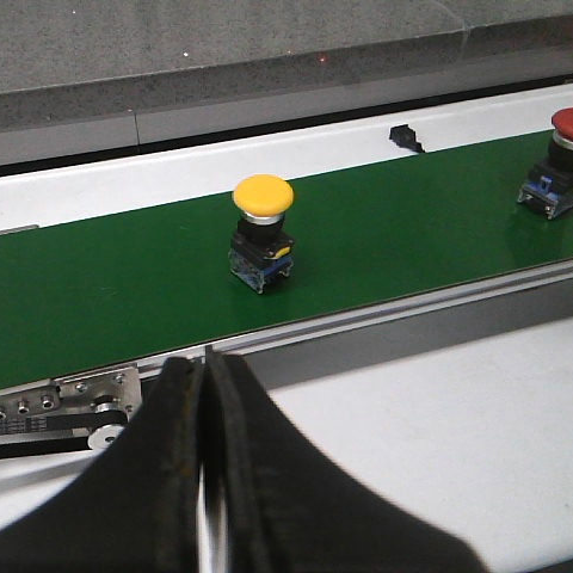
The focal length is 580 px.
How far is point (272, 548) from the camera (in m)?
0.061
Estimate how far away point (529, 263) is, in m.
0.415
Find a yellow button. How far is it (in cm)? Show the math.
Pixel: (262, 196)
Opposite edges: (233, 195), (293, 195)
Size in the image = 293 - 233 = 60 px
Real size: about 3.7 cm
Distance = focal length * real size / size in the image = 580 * 3.7 / 60 = 35.8 cm
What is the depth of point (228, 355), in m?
0.119
